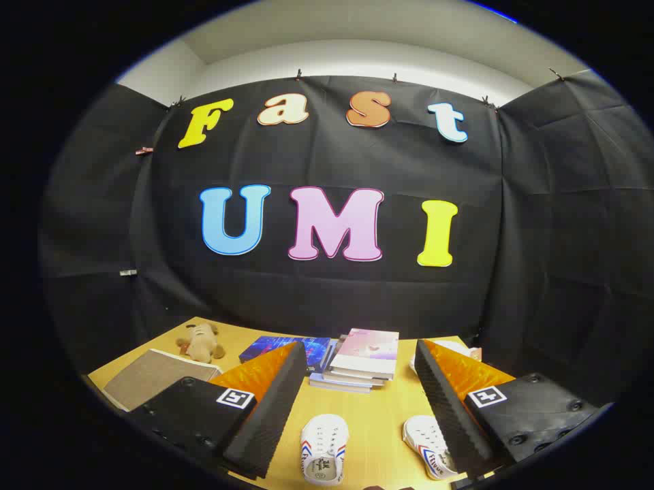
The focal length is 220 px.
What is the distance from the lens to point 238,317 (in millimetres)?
918

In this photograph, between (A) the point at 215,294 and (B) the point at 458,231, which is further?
(A) the point at 215,294

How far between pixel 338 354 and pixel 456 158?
98.4cm

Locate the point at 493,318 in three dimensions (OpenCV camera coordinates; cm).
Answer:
(76.7, 39.7, 78.1)

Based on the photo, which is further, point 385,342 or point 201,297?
point 201,297

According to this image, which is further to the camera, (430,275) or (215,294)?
(215,294)

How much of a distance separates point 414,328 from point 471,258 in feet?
1.408

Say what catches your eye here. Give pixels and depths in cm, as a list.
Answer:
- wooden table [373, 409]: 37.1 cm
- plush toy [201, 342]: 58.8 cm

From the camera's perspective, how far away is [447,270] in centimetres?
81.9

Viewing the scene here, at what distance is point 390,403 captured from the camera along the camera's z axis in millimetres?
386

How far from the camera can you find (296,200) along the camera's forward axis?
2.832 feet

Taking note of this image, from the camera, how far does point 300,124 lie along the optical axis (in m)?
0.857

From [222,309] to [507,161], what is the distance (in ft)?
5.317

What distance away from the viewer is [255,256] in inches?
35.14

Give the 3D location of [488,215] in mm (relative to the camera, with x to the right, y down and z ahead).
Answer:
(701, -162, 795)

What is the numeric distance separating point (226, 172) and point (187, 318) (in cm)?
85.9

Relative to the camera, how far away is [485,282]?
804 millimetres

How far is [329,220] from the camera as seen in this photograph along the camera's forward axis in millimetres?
852
